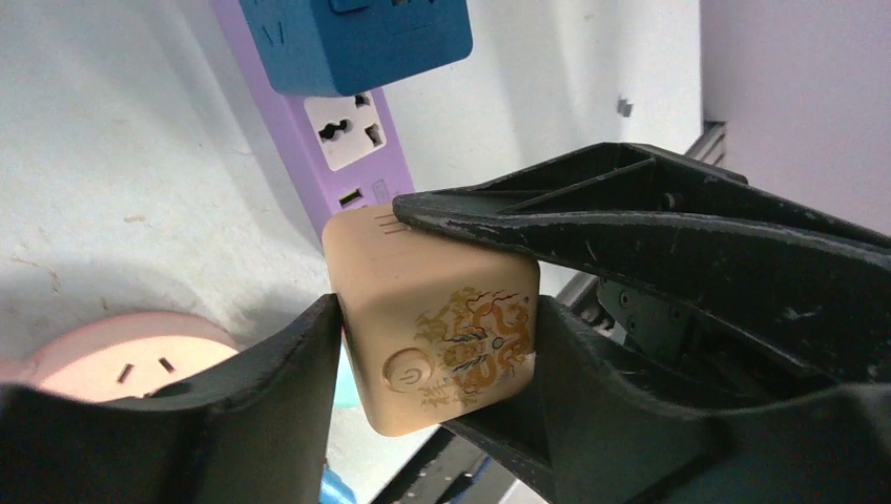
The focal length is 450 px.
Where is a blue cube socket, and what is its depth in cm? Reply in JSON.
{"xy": [342, 46], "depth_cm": 13.6}
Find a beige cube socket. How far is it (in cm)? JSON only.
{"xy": [437, 294], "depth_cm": 12.0}
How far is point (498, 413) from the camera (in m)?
0.150
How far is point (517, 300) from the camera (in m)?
0.132
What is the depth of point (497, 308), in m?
0.131
